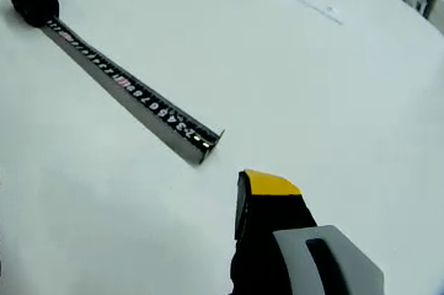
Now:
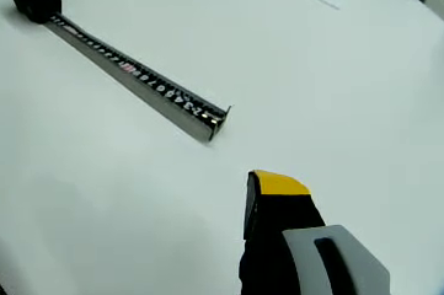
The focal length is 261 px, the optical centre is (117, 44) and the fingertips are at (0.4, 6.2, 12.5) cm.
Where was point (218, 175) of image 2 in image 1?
[206, 199]
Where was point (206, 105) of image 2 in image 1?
[199, 127]
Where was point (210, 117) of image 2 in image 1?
[202, 140]
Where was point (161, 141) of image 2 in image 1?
[151, 161]
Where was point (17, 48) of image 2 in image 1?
[12, 49]
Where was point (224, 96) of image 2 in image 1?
[216, 117]
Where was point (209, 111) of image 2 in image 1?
[202, 133]
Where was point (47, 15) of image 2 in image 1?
[43, 19]
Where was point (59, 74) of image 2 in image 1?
[52, 82]
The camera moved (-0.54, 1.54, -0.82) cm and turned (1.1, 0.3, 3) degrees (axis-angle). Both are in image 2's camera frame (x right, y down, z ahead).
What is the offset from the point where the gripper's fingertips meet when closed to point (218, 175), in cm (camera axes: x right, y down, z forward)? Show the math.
In image 1: (206, 199)
Lens distortion: too large to triangulate
Estimated depth ≈ 15.9 cm
Right of the camera ≈ 7.2 cm
Down from the camera ≈ 9.3 cm
Offset = (right, down, depth) - fingertips = (7.2, 9.3, 15.9) - (0.4, 6.2, 12.5) = (6.8, 3.1, 3.4) cm
Would the fingertips close on that exact spot? no
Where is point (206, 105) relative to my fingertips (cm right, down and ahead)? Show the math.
In image 1: (199, 127)
Lens distortion: small
Without the rotation = (199, 127) rotated by (-1.1, -0.3, -3) degrees = (202, 128)
Parallax in y = 128 - 105 = 23 px
Pixels from centre = 128 - 44 = 84 px
Depth = (focal length * move down - pixels from centre * move ahead) / parallax = (261 * 1.54 - 84 * (-0.82)) / 23 = (401.94 - (-68.88)) / 23 = 470.82 / 23 = 20.5 cm
Right of the camera ≈ 7.4 cm
Down from the camera ≈ 5.1 cm
Offset = (right, down, depth) - fingertips = (7.4, 5.1, 20.5) - (0.4, 6.2, 12.5) = (7.0, -1.1, 8.0) cm
Would the fingertips close on that exact spot? no
